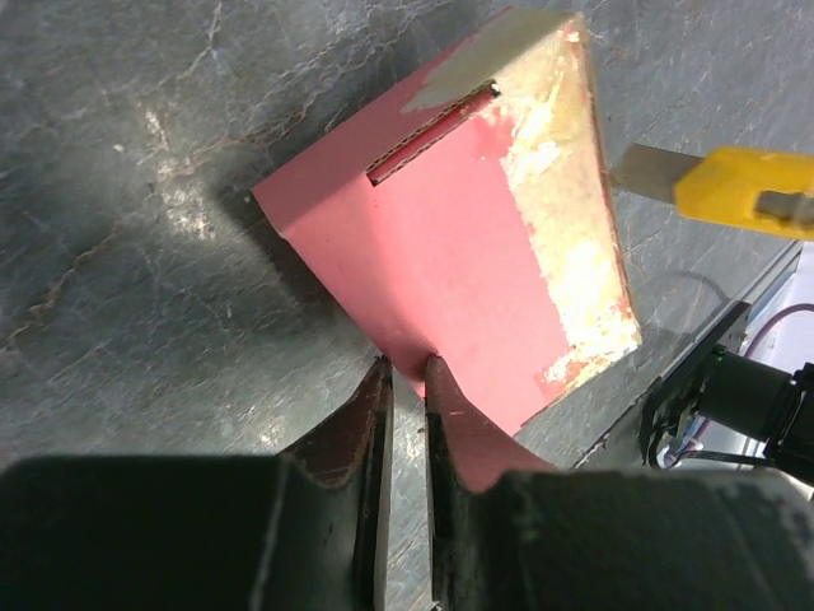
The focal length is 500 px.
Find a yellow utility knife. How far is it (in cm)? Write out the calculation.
Pixel: (753, 190)
Opposite edges: (709, 221), (722, 146)
Size in the image = sqrt((722 - 709)^2 + (221 - 146)^2) = 76 px
Real size ≈ 1.9 cm
Depth = focal length * real size / size in the image = 500 * 1.9 / 76 = 12.5 cm
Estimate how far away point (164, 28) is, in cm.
9.8
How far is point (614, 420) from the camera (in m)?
0.355
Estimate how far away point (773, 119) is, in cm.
37.8
